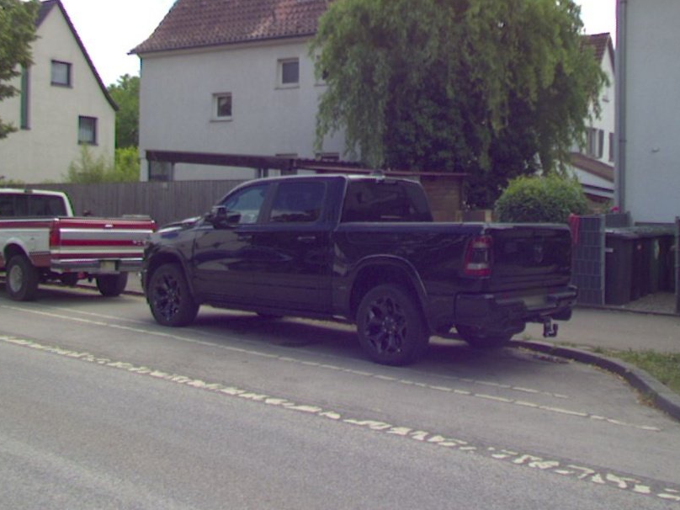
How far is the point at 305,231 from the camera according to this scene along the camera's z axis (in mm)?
9135

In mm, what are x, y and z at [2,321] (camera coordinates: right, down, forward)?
(-4489, 846, 11352)

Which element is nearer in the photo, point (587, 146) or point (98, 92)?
point (587, 146)

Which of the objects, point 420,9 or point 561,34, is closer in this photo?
point 420,9

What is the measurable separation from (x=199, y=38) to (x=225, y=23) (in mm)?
944

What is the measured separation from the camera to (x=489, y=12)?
56.2 feet

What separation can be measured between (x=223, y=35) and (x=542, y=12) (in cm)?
1058

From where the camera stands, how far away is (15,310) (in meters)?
12.8

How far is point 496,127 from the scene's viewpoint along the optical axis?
17590mm

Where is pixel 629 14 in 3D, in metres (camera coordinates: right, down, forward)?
(5.17, -4.16, 14.57)

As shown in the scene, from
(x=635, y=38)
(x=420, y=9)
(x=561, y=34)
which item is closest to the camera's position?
(x=635, y=38)

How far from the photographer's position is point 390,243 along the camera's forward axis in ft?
27.5

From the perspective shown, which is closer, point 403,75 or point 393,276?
point 393,276

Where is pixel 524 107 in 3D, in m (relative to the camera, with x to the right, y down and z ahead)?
(4.36, -3.39, 19.56)

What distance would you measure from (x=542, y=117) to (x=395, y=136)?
4.27m

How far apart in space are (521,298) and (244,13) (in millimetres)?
20046

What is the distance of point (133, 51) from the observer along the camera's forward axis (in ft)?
88.0

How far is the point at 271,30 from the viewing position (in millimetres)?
24201

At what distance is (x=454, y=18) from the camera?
1766 centimetres

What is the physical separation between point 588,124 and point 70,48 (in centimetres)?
3036

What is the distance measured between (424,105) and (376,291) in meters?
9.83

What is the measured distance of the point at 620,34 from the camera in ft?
48.2

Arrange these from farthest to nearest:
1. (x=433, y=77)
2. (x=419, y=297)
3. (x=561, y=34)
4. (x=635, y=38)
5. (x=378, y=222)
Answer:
(x=561, y=34), (x=433, y=77), (x=635, y=38), (x=378, y=222), (x=419, y=297)
